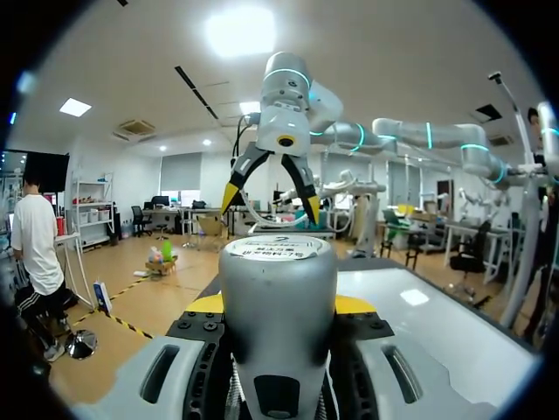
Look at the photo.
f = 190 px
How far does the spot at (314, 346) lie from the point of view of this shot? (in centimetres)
That's 6.5 centimetres.
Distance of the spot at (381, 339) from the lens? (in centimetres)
Maybe 5.1 centimetres.
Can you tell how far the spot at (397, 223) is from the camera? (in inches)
It's 83.3 inches away.
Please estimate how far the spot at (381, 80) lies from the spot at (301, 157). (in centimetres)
Looks like 251.4 centimetres.
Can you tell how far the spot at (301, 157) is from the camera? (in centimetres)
Around 31.8 centimetres.
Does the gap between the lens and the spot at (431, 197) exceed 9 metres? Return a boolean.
false
